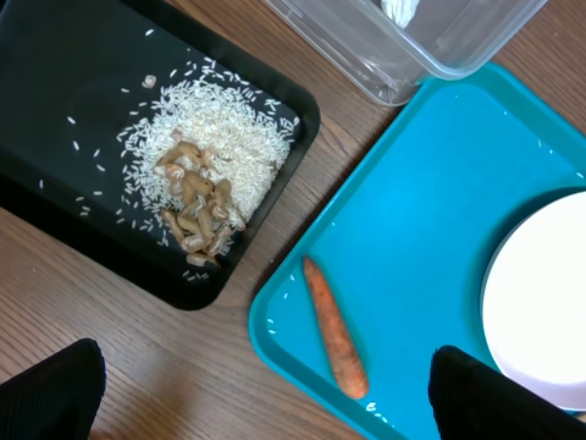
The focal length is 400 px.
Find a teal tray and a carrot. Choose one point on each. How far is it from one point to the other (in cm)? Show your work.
Teal tray: pixel (477, 157), depth: about 32.8 cm
Carrot: pixel (338, 346), depth: about 32.0 cm
Difference in the image plane: about 19.4 cm
Depth difference = 32.8 - 32.0 = 0.8 cm
Straight-line distance = sqrt(difference in the image plane^2 + depth difference^2) = sqrt(19.4^2 + 0.8^2) = 19.4 cm
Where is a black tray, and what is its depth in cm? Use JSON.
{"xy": [25, 62], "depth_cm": 31.1}
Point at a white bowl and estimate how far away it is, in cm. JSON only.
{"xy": [569, 301], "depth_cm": 34.0}
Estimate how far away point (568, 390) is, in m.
0.349
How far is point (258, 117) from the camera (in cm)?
31.7
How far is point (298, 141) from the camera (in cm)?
32.1
